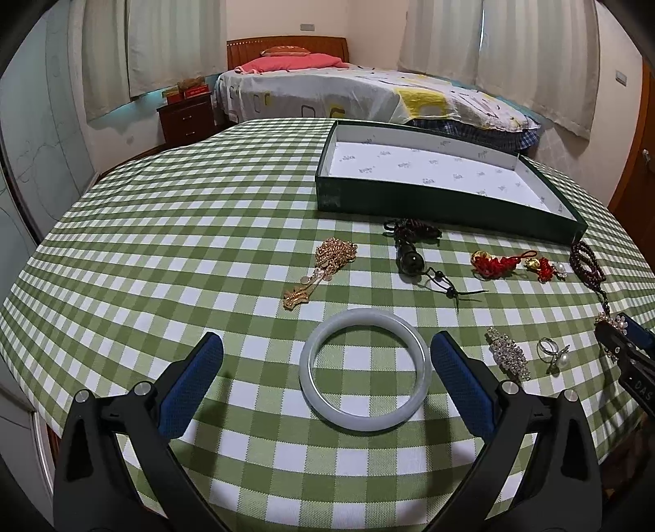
<question>Is the point at 359,269 nearer to the camera than the point at 535,181, or the other way round? Answer in JSON.</question>
<answer>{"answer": "point at 359,269"}</answer>
<question>Determine whether the point at 233,403 is positioned at a distance of less than 20 centimetres from the camera. Answer in JSON.</question>
<answer>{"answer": true}</answer>
<question>The point at 509,245 and the point at 502,106: which is further from the camera? Answer in JSON.</question>
<answer>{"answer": "point at 502,106"}</answer>
<question>am i right that the point at 199,197 is further from camera than the point at 521,150
Answer in JSON.</question>
<answer>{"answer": false}</answer>
